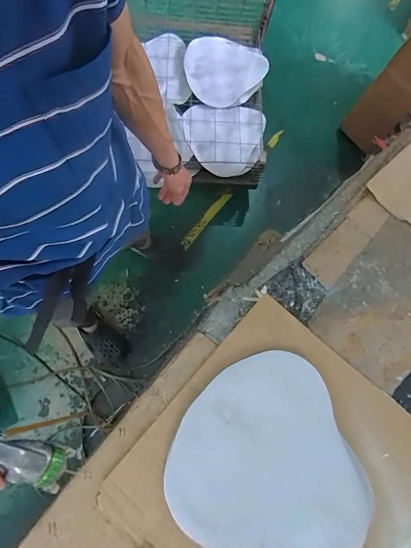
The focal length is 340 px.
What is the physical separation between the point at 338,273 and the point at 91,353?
1031mm

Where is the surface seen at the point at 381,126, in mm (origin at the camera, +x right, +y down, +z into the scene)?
(794, -664, 1530)

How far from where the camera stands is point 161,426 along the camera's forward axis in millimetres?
638

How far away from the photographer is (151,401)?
2.189 feet

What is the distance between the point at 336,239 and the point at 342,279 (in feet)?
0.31

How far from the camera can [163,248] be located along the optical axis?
1.49m

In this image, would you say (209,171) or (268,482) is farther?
(209,171)

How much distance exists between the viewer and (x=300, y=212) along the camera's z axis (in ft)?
5.22

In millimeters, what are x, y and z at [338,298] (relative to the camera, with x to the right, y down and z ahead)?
(291, 54, 746)

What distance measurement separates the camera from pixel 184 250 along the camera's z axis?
1511 millimetres

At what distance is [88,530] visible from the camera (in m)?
0.59

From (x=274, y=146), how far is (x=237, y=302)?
1178 mm

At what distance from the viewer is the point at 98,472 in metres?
0.62

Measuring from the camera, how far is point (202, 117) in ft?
4.61

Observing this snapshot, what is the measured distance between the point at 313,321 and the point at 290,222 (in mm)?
925

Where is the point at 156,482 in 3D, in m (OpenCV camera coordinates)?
(-0.088, 0.377, 0.615)

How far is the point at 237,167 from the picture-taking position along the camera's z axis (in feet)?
4.53

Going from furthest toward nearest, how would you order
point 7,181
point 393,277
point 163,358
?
point 163,358 → point 393,277 → point 7,181

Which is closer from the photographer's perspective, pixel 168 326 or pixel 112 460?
pixel 112 460

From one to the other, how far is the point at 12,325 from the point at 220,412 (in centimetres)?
110.1

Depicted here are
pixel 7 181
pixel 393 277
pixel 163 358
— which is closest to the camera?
pixel 7 181

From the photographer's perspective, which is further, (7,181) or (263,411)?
(263,411)

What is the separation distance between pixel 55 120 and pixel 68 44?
0.188 feet
